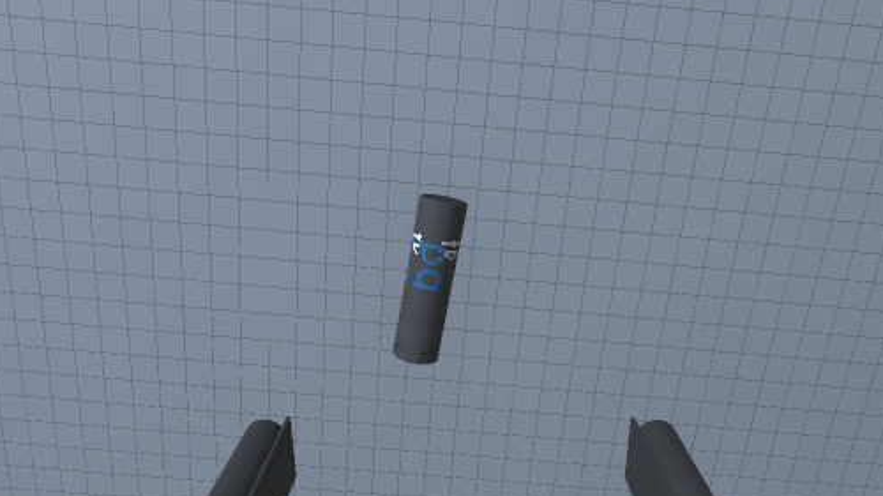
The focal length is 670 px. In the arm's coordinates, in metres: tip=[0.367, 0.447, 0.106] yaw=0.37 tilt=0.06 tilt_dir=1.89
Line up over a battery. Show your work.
Battery: pixel (430, 278)
Going straight down, the gripper lands at: (459, 322)
Gap right in the image ≈ -0.009 m
Gap up in the image ≈ 0.019 m
Image right, in the arm's axes = (cos(yaw), sin(yaw)) = (cos(0.37), sin(0.37)) = (0.932, 0.362)
Image up, in the arm's axes = (-sin(yaw), cos(yaw)) = (-0.362, 0.932)
Move = gap right * image right + gap up * image up = -0.009 * (0.932, 0.362) + 0.019 * (-0.362, 0.932) = (-0.015, 0.014) m
New position = tip + move = (0.367, 0.447) + (-0.015, 0.014) = (0.352, 0.461) m
Length of the move = sqrt((-0.015)^2 + 0.014^2) = 0.021 m
Lined up to begin with (within 0.02 m)? 0.021 >= 0.02, so no
